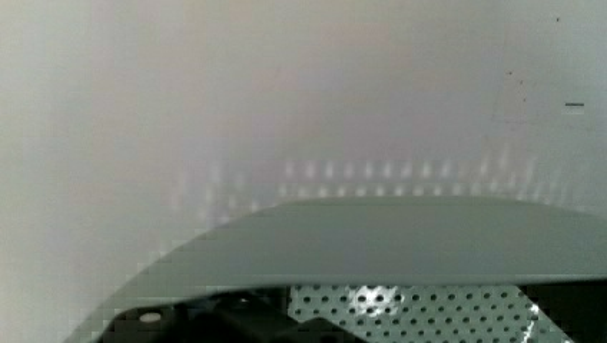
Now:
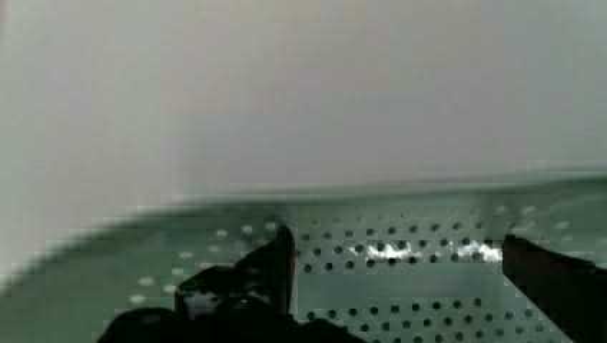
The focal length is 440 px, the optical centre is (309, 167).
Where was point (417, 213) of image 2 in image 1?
out of view
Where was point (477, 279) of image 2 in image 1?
out of view
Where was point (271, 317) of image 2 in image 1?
on the gripper
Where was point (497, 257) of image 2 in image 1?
out of view
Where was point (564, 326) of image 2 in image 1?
on the gripper
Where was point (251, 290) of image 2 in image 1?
on the gripper
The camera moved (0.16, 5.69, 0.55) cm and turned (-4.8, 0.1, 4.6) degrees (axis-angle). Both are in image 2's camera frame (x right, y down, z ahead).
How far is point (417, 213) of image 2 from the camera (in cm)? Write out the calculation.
Match in image 1: out of view, so can't triangulate
Depth ≈ 16.8 cm
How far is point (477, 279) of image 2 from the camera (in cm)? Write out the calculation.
Match in image 1: out of view, so can't triangulate
Depth ≈ 16.7 cm
